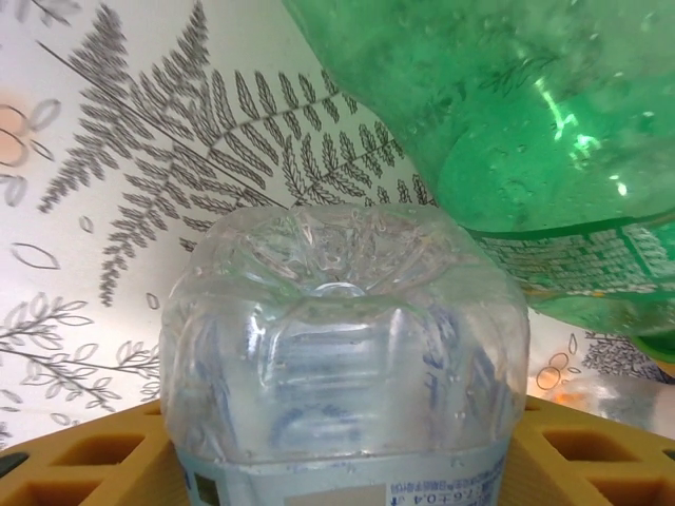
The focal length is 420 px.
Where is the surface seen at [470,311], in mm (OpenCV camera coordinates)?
(21, 9, 64)

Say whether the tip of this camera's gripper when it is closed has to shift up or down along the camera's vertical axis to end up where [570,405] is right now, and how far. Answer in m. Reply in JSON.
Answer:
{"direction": "down", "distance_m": 0.023}

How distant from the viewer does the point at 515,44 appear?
0.358 ft

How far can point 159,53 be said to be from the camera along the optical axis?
94mm

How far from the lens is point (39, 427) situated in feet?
0.391

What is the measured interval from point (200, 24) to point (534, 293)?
0.098 metres

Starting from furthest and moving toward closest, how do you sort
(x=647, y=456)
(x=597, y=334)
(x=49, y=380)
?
(x=597, y=334) → (x=49, y=380) → (x=647, y=456)

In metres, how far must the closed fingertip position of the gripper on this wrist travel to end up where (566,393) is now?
0.111

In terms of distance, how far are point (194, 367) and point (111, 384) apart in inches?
3.03

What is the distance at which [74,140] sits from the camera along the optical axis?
0.317ft

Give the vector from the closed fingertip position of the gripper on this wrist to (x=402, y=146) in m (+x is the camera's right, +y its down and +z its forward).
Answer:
(0.017, -0.064, 0.020)

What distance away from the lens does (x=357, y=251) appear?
78mm

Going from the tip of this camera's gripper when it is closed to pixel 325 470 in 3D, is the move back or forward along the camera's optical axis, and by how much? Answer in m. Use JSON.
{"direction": "back", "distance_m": 0.038}

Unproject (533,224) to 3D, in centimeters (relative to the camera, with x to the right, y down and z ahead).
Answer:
(3.8, -0.5, 7.8)

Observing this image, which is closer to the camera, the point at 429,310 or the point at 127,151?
the point at 429,310

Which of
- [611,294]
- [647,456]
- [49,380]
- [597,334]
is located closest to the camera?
[647,456]

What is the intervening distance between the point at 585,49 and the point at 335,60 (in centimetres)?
7.0

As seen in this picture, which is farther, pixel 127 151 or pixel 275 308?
pixel 127 151

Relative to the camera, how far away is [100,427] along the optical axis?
7.3 centimetres

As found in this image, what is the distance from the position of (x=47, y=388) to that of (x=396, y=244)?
0.107 m

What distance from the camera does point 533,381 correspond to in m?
0.154

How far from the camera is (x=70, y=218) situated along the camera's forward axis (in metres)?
0.102

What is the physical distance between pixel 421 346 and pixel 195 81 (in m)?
0.080

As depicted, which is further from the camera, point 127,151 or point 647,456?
point 127,151

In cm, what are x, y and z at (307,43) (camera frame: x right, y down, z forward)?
(-0.6, -5.1, 10.0)

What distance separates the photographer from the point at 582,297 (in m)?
0.088

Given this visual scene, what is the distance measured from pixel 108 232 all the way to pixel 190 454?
0.067m
